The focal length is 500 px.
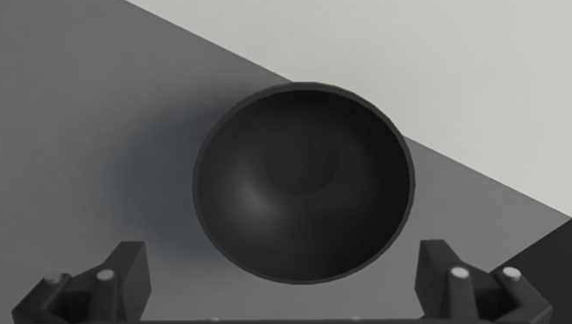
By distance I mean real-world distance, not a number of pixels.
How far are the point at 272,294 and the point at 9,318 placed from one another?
19.9cm

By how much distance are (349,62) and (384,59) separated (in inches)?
0.81

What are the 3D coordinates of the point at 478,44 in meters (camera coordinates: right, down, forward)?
(0.113, -0.069, 0.296)

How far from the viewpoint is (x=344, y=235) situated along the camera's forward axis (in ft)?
1.041

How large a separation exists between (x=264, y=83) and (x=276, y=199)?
0.250ft

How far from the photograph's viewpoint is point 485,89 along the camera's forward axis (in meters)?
0.306

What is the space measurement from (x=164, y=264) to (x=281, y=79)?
0.158m

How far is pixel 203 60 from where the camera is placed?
299 mm

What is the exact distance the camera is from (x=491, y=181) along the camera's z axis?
1.085 feet

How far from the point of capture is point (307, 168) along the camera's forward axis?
1.056ft

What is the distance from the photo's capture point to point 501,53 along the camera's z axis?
29.8cm

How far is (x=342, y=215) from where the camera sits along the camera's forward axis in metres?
0.323

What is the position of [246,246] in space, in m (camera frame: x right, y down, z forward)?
(-0.025, 0.052, 0.307)

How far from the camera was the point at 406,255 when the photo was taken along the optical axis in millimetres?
353

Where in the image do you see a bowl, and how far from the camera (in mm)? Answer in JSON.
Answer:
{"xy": [303, 183], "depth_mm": 326}
